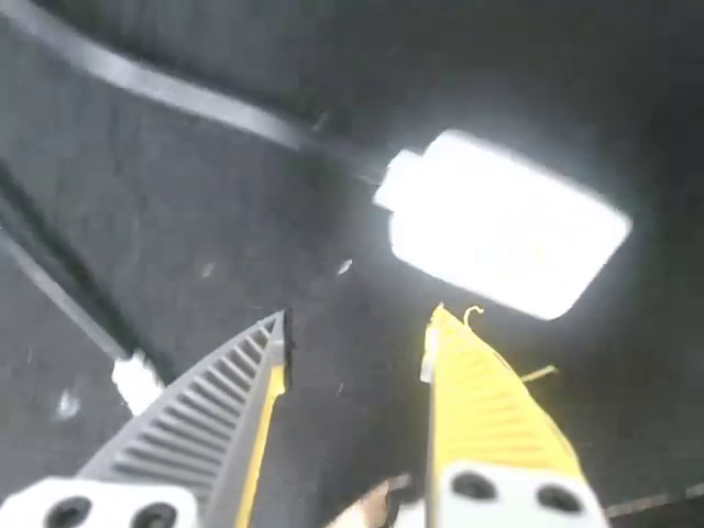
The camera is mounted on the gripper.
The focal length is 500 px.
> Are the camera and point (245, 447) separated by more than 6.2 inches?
No
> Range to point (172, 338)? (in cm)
15.6 centimeters
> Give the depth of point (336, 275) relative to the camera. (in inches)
5.9 inches
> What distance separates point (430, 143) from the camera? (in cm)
13.2 centimeters
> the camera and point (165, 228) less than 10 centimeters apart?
No
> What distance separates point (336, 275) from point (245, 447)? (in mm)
66 millimeters
